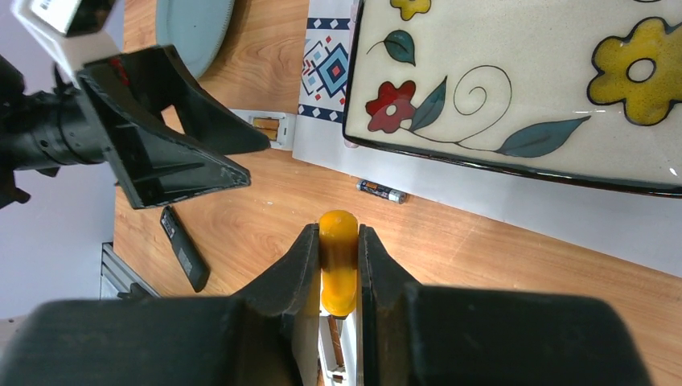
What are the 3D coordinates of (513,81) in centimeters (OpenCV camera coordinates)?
(10.3, -6.4, 20.0)

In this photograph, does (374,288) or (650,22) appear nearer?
(374,288)

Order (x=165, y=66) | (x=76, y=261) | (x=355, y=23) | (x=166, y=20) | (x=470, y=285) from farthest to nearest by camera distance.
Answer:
(x=76, y=261) > (x=166, y=20) > (x=165, y=66) > (x=355, y=23) > (x=470, y=285)

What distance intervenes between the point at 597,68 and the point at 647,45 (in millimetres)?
20

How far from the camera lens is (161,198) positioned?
25.7 centimetres

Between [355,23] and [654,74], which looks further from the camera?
[355,23]

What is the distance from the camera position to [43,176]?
26.17 inches

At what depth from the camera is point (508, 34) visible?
7.96 inches

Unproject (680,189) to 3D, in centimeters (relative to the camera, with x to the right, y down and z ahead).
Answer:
(14.9, -0.1, 14.8)

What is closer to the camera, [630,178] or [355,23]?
[630,178]

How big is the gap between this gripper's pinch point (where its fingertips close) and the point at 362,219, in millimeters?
146

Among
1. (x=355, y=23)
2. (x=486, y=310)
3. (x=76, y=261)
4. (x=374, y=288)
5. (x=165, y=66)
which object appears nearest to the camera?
(x=486, y=310)

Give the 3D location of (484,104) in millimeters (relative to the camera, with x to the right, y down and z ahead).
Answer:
(90, -53, 210)

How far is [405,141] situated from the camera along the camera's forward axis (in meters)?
0.24

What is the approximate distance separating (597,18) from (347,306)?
190mm

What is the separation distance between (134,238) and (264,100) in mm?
448

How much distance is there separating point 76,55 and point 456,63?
0.819ft

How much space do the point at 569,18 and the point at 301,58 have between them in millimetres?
227

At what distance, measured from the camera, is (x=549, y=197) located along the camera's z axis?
196mm

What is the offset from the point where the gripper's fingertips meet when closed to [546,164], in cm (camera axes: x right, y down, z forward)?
(11.7, -3.2, 3.3)

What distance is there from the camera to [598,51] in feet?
0.57

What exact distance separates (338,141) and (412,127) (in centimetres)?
8.1

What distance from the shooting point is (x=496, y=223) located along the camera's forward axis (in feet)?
0.72

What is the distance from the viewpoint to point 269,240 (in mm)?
378

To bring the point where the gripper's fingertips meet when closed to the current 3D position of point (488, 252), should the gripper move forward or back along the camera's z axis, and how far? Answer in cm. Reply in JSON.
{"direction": "forward", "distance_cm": 7.4}

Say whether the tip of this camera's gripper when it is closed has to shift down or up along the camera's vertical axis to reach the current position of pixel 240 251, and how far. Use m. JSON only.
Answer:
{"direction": "down", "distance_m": 0.054}

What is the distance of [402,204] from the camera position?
0.27 meters
